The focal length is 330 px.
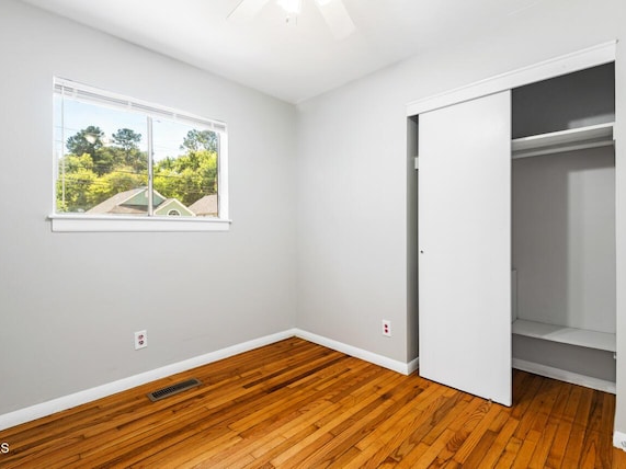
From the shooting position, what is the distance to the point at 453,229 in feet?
7.78

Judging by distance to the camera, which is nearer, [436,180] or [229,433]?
[229,433]

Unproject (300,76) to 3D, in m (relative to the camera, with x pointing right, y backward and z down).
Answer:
(-0.10, -2.97, -1.41)

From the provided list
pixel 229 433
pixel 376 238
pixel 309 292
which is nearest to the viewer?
pixel 229 433

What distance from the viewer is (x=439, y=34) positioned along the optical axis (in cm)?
230

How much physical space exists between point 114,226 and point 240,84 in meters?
1.71

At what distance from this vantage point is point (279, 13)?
211cm

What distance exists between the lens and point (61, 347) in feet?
7.19

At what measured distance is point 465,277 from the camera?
7.60 feet

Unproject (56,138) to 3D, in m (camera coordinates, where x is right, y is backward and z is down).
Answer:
(-1.69, -2.25, -0.63)

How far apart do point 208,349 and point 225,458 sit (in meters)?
1.31

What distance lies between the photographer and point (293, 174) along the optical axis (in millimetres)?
3626

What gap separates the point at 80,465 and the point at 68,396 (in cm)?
68

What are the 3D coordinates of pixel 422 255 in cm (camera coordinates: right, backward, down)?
(86, -257, 17)

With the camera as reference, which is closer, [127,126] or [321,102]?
[127,126]

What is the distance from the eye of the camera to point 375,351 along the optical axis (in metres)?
2.87

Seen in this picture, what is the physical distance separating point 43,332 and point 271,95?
2.71m

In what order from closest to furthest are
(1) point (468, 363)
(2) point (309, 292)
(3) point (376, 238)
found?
(1) point (468, 363) < (3) point (376, 238) < (2) point (309, 292)

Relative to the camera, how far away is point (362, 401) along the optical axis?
7.32ft

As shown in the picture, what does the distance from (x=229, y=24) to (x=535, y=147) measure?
2311mm

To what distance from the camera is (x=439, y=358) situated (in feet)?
8.12

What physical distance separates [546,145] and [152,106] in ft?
9.68

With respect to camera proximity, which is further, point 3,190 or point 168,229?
point 168,229
